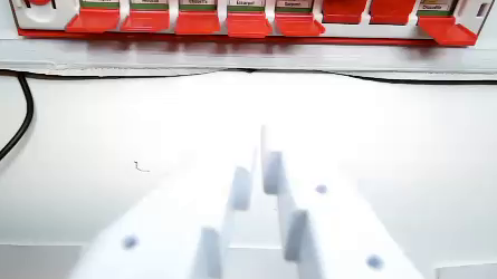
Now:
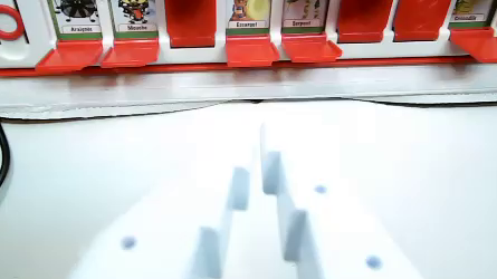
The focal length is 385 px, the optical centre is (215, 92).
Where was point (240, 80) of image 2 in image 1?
[237, 51]
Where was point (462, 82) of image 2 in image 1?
[426, 62]
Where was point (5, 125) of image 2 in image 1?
[29, 79]
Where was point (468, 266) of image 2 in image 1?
[419, 217]
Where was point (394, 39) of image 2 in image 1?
[370, 22]
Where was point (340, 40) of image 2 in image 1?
[324, 20]
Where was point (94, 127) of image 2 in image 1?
[107, 86]
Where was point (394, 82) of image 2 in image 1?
[368, 60]
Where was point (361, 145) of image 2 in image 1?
[336, 113]
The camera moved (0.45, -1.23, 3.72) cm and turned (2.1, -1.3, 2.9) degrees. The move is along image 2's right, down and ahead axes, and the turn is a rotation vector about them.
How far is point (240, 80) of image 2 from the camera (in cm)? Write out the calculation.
Same point in image 1: (237, 51)
Lens distortion: small
Corrected for the turn = (237, 51) rotated by (-2.1, 1.3, -2.9) degrees = (244, 64)
Disparity in y = 64 − 80 = -16 px
Pixels from centre = 64 − 92 = -28 px
Depth = (focal length × move down − pixels from centre × move ahead) / disparity = (385 × (-1.23) − (-28) × 3.72) / (-16) = (-473.55 − (-104.16)) / (-16) = -369.39 / (-16) = 23.1 cm
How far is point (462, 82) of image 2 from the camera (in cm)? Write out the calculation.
Same point in image 1: (426, 62)
Lens distortion: small
Corrected for the turn = (426, 62) rotated by (-2.1, 1.3, -2.9) degrees = (435, 65)
Disparity in x = 435 − 462 = -27 px
Pixels from centre = 435 − 215 = 220 px
Depth = (focal length × move right − pixels from centre × move ahead) / disparity = (385 × 0.45 − 220 × 3.72) / (-27) = (173.25 − 818.4) / (-27) = -645.15 / (-27) = 23.9 cm
